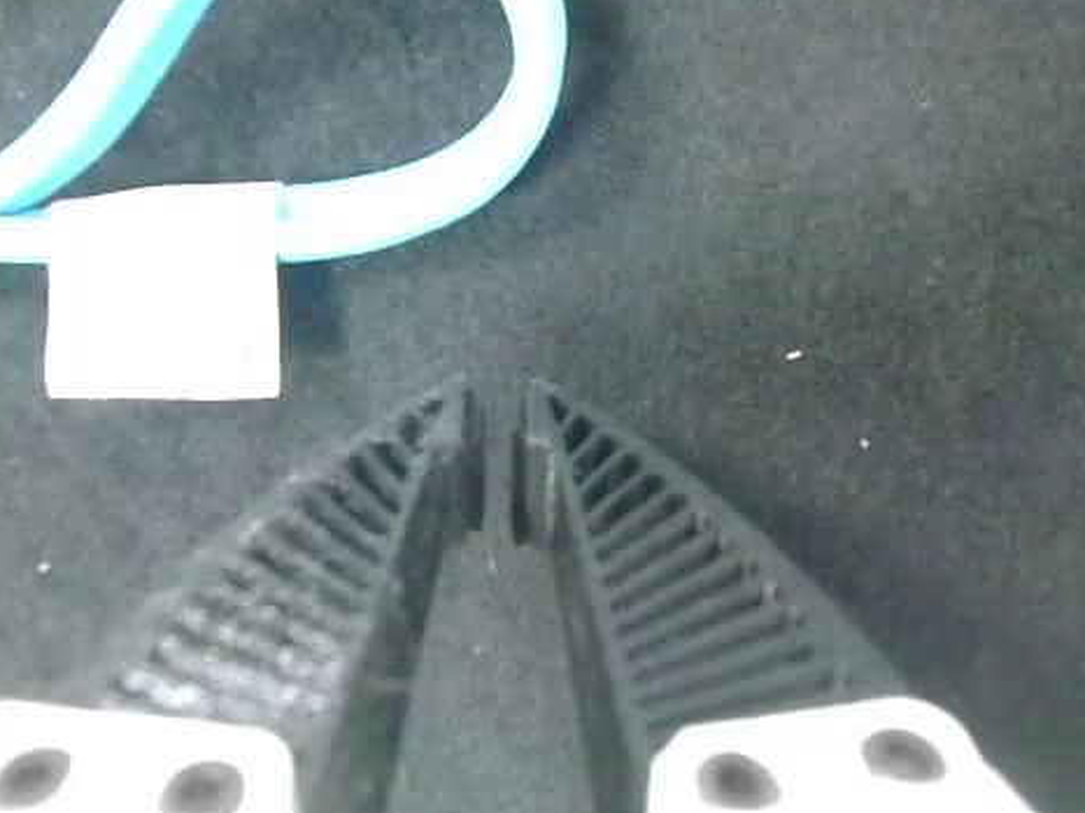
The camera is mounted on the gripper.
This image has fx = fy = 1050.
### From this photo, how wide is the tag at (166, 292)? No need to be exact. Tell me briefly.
The tag at (166, 292) has a width of 1 inch.

